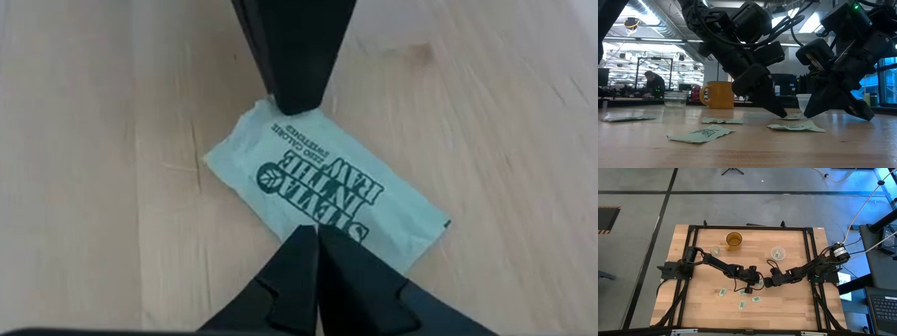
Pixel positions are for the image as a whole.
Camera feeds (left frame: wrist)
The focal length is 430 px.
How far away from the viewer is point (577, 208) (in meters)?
0.124

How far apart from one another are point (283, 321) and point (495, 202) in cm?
8.7

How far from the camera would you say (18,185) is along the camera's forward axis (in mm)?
126

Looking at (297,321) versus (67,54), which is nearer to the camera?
(297,321)

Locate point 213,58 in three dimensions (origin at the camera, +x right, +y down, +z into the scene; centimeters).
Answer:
(-3.0, -3.8, 14.6)

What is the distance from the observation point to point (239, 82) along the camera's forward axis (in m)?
0.142

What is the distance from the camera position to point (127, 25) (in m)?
0.152

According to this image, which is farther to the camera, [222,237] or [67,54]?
[67,54]

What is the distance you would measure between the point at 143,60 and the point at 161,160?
1.57 inches

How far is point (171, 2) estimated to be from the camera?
0.156m

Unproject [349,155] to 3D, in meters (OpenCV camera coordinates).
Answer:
(0.014, -0.004, 0.128)

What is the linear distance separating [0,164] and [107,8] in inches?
2.68

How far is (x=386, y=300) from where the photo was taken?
68 mm

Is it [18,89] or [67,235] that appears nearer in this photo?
[67,235]

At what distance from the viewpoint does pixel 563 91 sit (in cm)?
14.0

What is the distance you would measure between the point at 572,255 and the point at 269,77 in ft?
0.309

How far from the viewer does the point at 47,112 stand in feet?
0.448
